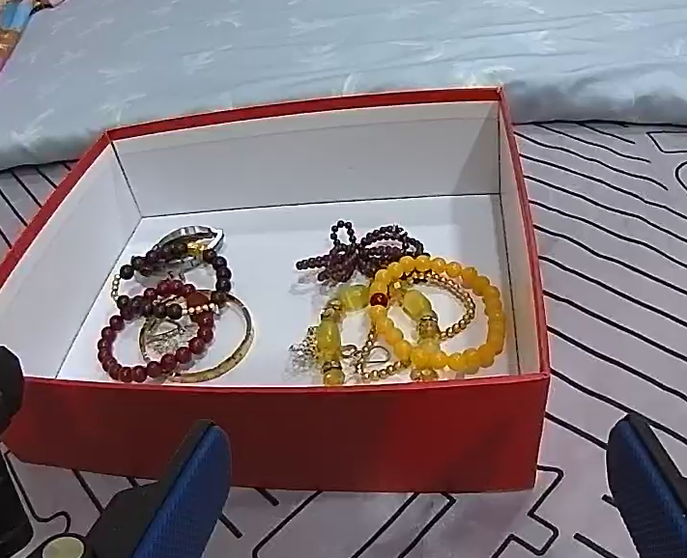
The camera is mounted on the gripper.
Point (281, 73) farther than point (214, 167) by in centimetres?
~7.4 cm
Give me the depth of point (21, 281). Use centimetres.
~25.7 cm
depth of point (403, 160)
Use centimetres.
~31.9 cm
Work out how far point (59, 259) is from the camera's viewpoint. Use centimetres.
~28.6 cm
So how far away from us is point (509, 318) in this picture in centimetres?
~25.7 cm
